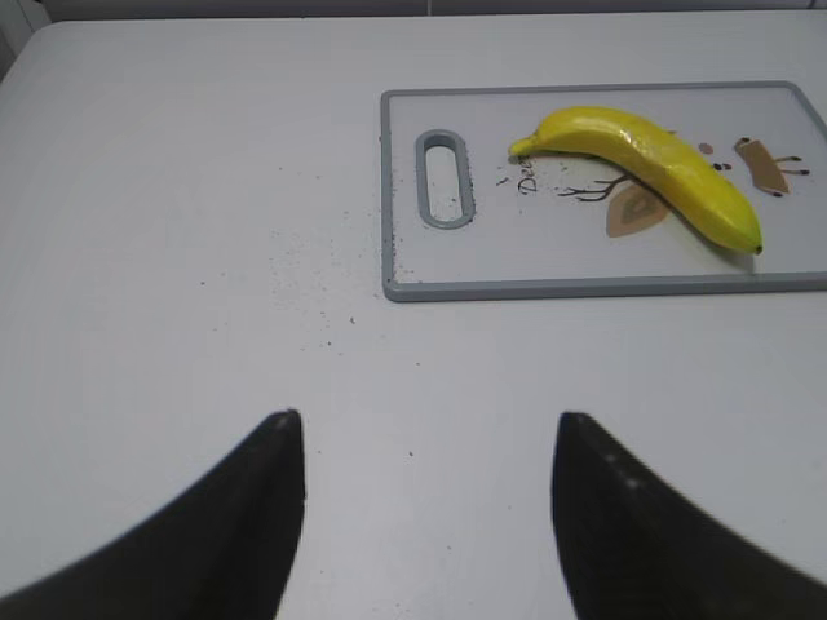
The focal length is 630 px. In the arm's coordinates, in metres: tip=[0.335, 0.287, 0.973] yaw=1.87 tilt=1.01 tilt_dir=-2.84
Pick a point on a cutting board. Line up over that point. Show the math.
Cutting board: pixel (582, 288)
Going straight down, the gripper lands: below the image
Offset right in the image ≈ 0.102 m
Offset up in the image ≈ 0.205 m
Image right, in the arm's axes = (cos(yaw), sin(yaw)) = (cos(1.87), sin(1.87)) = (-0.295, 0.956)
Image up, in the arm's axes = (-sin(yaw), cos(yaw)) = (-0.956, -0.295)
Move = offset right × image right + offset up × image up = 0.102 × (-0.295, 0.956) + 0.205 × (-0.956, -0.295) = (-0.226, 0.037) m
New position = tip + move = (0.335, 0.287) + (-0.226, 0.037) = (0.109, 0.324) m
Length of the move = √((-0.226)² + 0.037²) = 0.229 m
Lined up already (within 0.02 m)? 0.229 ≥ 0.02, so no
